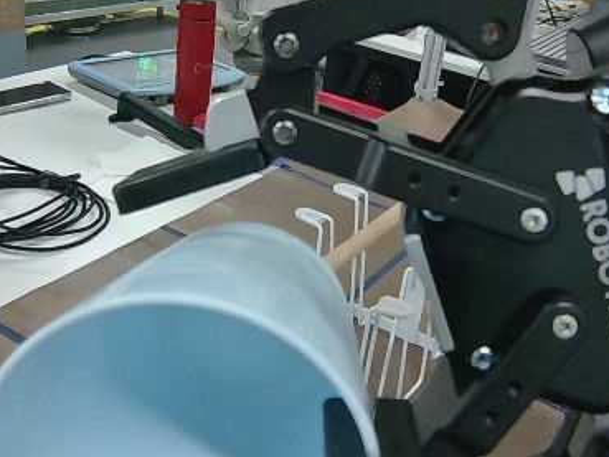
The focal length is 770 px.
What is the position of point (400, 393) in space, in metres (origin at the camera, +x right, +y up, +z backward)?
(0.083, -0.142, -0.674)

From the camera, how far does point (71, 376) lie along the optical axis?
17.2 centimetres

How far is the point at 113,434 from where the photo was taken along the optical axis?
18.1cm

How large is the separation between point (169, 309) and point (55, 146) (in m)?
1.081

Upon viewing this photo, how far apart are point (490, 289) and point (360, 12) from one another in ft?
0.231

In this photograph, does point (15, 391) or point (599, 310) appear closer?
point (15, 391)

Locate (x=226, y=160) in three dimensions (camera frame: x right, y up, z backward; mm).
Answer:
(-18, 15, -174)

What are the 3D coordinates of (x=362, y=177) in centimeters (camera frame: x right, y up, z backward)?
(1.3, 1.1, -16.9)

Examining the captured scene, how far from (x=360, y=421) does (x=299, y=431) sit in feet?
0.235

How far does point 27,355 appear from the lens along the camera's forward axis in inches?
5.96

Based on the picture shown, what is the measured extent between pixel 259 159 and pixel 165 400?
0.072m

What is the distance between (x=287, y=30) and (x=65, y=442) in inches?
3.99

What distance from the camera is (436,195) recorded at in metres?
0.167

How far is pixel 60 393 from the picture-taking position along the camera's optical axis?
0.169 meters

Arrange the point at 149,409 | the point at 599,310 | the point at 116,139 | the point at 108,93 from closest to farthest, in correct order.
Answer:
the point at 599,310 < the point at 149,409 < the point at 116,139 < the point at 108,93

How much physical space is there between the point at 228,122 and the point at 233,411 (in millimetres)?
84

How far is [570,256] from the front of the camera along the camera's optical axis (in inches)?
6.83

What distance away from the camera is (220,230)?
209mm

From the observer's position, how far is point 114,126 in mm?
1311

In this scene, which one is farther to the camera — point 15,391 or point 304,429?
point 304,429

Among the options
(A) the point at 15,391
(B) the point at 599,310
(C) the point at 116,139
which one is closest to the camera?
(A) the point at 15,391

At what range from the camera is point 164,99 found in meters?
1.407
